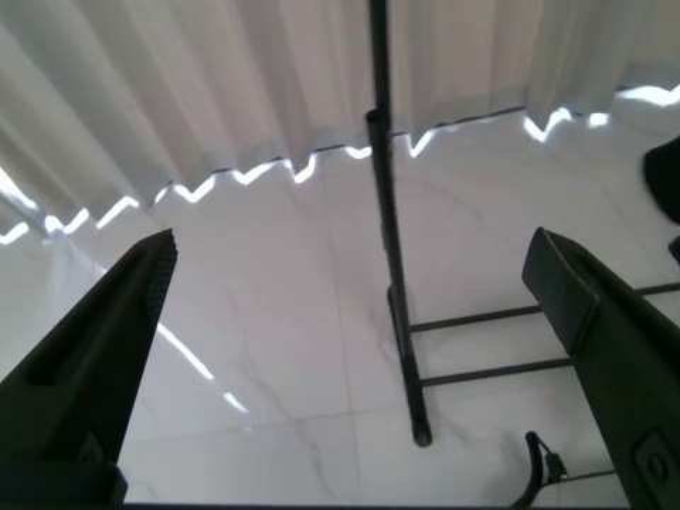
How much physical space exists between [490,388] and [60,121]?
1347mm

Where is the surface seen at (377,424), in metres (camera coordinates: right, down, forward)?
(0.084, 0.389, 1.067)

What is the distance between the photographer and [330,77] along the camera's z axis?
135.3 centimetres

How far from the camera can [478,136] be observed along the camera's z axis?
1.54 metres

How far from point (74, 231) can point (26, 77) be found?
1.866 ft

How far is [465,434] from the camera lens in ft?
3.39

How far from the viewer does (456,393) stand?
1084mm

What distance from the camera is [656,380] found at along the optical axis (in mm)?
150

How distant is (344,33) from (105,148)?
2.521 feet

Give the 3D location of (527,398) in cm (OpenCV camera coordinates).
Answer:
(41.7, 32.2, 105.7)

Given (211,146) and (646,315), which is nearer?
(646,315)

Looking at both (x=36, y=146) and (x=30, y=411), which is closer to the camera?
(x=30, y=411)

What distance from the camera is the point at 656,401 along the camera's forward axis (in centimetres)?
14.7

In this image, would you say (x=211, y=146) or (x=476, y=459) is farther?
(x=211, y=146)

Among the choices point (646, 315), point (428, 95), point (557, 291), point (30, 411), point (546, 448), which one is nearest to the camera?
point (30, 411)

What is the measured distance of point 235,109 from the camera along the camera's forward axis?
1398 mm

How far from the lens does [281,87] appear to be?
4.397ft

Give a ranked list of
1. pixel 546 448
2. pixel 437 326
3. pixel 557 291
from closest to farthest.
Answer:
pixel 557 291, pixel 546 448, pixel 437 326

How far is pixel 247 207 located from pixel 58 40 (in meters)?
0.68

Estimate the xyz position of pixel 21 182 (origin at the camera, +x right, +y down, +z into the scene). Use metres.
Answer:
(-1.001, -0.230, 1.388)

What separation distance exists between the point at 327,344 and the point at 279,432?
0.807 feet

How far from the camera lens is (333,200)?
1.47m

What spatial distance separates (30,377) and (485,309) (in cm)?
115.6
